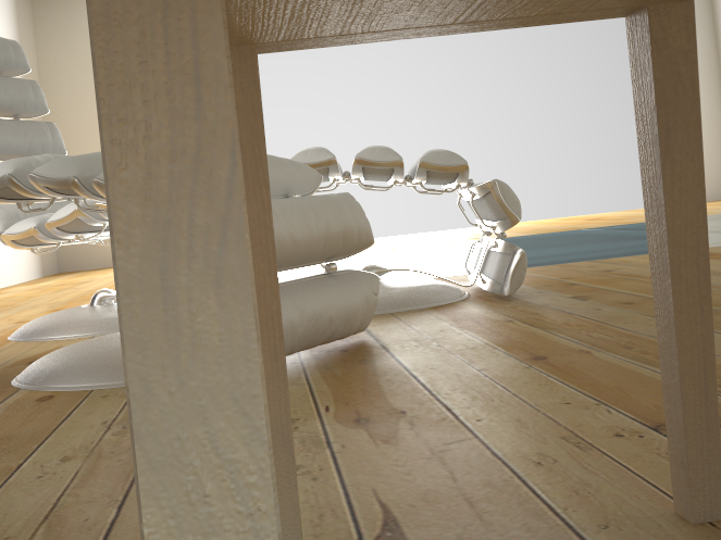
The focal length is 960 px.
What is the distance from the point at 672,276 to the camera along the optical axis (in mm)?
734

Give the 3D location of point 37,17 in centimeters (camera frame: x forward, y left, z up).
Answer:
(798, 278, 217)

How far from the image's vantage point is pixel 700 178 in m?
0.72

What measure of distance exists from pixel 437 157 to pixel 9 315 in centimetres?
208

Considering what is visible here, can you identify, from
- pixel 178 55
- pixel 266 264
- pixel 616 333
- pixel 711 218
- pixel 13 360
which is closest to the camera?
pixel 178 55

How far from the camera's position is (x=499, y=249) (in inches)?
96.7

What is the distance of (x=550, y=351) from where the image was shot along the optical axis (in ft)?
5.29

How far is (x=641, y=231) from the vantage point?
4.90m

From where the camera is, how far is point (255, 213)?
69 cm

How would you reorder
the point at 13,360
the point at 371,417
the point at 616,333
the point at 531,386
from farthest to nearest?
1. the point at 13,360
2. the point at 616,333
3. the point at 531,386
4. the point at 371,417

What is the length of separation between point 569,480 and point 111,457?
548 millimetres

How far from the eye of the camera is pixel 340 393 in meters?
1.42

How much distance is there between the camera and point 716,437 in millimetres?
758

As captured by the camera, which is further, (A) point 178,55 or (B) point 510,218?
(B) point 510,218

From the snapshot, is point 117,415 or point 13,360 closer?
point 117,415

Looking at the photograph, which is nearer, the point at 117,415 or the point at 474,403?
the point at 474,403

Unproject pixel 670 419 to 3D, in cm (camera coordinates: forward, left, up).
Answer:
(78, -24, -11)

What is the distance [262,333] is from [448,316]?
60.7 inches

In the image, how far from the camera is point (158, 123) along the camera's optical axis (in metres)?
0.27

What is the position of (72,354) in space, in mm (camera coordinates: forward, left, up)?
(1813, 546, -161)

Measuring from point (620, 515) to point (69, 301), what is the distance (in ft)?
12.0

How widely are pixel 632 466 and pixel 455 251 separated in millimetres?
3992

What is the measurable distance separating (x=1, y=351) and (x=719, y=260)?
2.04 m
